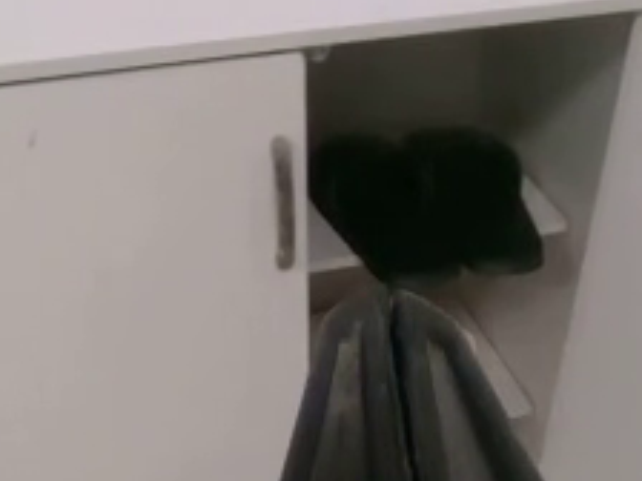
Query: How far away does the spot at pixel x=288, y=327 sit from the point where this was shot?
Result: About 590 mm
Query: Which is further into the scene, the spot at pixel x=583, y=4 or the spot at pixel x=534, y=413?
Result: The spot at pixel x=534, y=413
Query: How far back from the spot at pixel x=179, y=1 is the spot at pixel x=376, y=84 along the optical axis?
Result: About 264 mm
Query: Could you estimate how far the spot at pixel x=345, y=150 is from the camera?
Result: About 761 mm
Query: What depth does the camera see the spot at pixel x=379, y=187 at?
Result: About 711 mm
Query: Estimate the real-world distance between the spot at pixel x=376, y=84 and the spot at pixel x=179, y=1.
Result: About 291 mm
